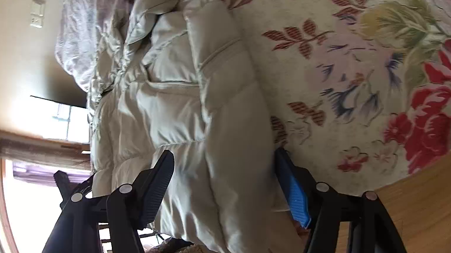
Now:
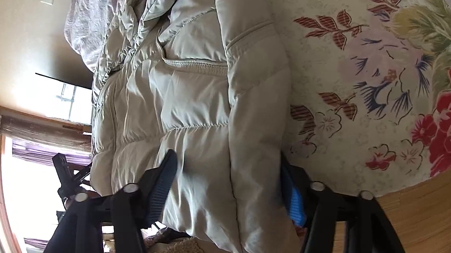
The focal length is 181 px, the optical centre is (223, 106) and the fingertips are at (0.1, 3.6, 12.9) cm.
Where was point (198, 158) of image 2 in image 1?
[182, 170]
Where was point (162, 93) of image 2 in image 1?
[149, 113]
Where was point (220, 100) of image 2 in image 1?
[196, 119]
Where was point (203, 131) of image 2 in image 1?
[185, 147]
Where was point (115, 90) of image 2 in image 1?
[108, 111]
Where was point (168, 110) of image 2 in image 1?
[155, 129]
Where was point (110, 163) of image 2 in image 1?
[109, 180]
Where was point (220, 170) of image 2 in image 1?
[201, 180]
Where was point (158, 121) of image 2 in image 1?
[149, 139]
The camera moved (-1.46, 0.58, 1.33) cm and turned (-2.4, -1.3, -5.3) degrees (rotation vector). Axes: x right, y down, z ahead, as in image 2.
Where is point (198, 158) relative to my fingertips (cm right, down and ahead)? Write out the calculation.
Same point in image 1: (182, 170)
Lens distortion: too large to triangulate
Depth ≈ 11.1 cm
Right of the camera ≈ -1.6 cm
Down from the camera ≈ 3.4 cm
Offset = (right, down, depth) − fingertips = (-1.6, 3.4, 11.1) − (0.1, 3.6, 12.9) = (-1.7, -0.2, -1.8) cm
If I closed now, would that point be between the fingertips? yes
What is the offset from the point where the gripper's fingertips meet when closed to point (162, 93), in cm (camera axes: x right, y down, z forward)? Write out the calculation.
Same point in image 1: (149, 113)
Lens distortion: small
Without the rotation = (149, 113) rotated by (2.4, 1.3, 5.3) degrees = (154, 99)
Shift in x = 154 − 162 = -8 px, too small to triangulate
Depth ≈ 17.5 cm
Right of the camera ≈ -6.1 cm
Down from the camera ≈ -1.3 cm
Offset = (right, down, depth) − fingertips = (-6.1, -1.3, 17.5) − (0.1, 3.6, 12.9) = (-6.2, -4.9, 4.6) cm
If I closed now, would that point be between the fingertips? no
